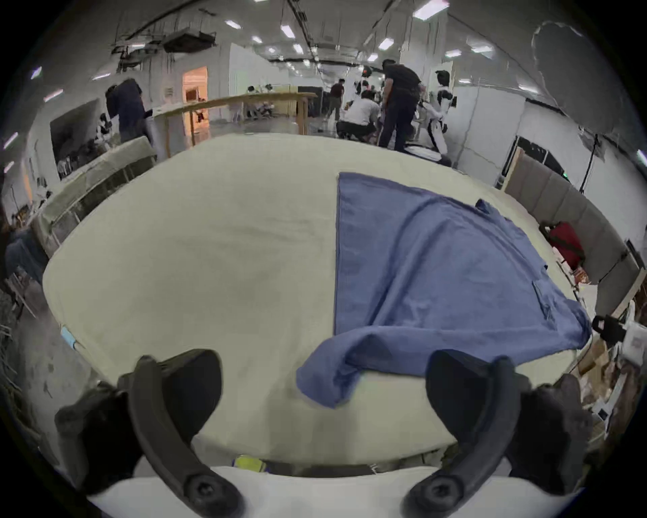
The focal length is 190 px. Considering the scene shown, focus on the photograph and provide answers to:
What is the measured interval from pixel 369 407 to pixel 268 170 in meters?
0.513

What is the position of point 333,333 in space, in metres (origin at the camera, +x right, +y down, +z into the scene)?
(0.009, 0.067, 0.167)

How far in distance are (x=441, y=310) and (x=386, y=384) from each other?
4.58 inches

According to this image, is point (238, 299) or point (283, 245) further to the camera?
point (283, 245)

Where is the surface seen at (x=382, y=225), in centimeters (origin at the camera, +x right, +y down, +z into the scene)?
(9.7, -5.6, 30.1)

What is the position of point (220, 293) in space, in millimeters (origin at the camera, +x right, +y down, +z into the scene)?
(-108, 35, 181)

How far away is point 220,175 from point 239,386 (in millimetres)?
475

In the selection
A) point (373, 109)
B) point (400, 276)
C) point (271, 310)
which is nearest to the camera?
point (271, 310)

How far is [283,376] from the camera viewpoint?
13.3 centimetres

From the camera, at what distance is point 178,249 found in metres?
0.218

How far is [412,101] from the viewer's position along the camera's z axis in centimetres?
160.6

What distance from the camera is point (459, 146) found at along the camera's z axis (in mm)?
2452

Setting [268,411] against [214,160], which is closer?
[268,411]

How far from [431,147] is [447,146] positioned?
118.2cm

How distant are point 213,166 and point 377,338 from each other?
61.6cm

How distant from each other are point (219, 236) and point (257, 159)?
1.314 ft

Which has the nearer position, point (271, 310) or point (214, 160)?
point (271, 310)

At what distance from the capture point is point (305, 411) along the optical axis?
0.115 metres

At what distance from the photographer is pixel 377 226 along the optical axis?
296 mm

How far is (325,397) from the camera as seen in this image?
12.0 cm

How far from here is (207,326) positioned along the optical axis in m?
0.152

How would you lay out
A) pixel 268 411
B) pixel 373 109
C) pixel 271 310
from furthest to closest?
pixel 373 109, pixel 271 310, pixel 268 411

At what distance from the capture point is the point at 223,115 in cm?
458.4
